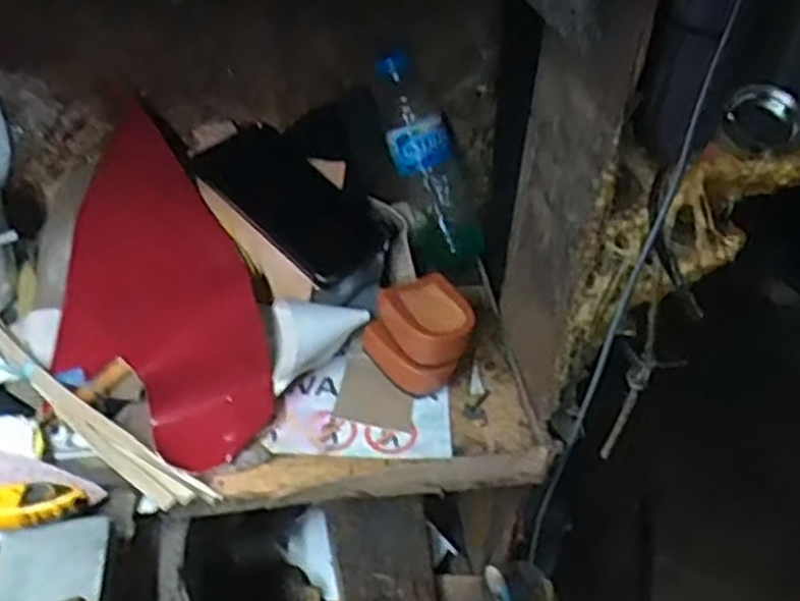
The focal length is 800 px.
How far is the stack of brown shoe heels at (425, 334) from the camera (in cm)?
61.6
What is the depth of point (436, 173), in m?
0.67
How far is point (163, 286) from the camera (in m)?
0.60
